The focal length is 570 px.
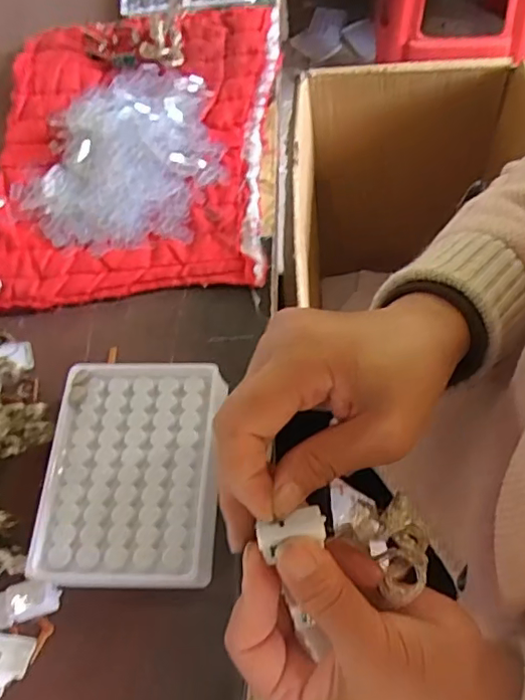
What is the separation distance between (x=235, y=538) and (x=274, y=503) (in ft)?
0.083

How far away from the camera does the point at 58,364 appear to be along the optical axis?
41.6 cm

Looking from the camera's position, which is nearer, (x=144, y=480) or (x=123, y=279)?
(x=144, y=480)

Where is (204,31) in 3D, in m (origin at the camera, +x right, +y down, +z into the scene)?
(-0.048, -0.284, 0.564)

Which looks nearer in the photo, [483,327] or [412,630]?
[412,630]

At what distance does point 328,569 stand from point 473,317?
0.138 meters

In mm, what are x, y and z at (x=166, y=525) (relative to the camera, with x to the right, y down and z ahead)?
(-52, 101, 313)

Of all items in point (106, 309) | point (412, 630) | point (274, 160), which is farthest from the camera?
point (274, 160)

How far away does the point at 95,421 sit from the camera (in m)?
0.352

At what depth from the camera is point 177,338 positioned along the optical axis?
415 millimetres

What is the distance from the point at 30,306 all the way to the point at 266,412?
0.283 m

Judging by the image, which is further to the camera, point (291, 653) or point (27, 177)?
point (27, 177)

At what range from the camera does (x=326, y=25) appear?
5.633 feet

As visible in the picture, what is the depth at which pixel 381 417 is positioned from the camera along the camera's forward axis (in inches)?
8.67

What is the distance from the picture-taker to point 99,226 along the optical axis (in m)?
0.457

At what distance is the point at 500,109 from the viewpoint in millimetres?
901

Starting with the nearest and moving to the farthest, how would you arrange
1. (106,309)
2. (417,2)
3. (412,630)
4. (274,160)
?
1. (412,630)
2. (106,309)
3. (274,160)
4. (417,2)

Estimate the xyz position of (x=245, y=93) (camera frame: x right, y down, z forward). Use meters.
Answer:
(-0.010, -0.210, 0.509)

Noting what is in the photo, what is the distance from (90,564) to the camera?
0.309 meters

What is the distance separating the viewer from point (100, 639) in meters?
0.319

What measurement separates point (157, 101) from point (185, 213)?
124 mm

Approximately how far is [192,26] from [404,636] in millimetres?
550

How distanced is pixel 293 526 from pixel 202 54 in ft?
1.523
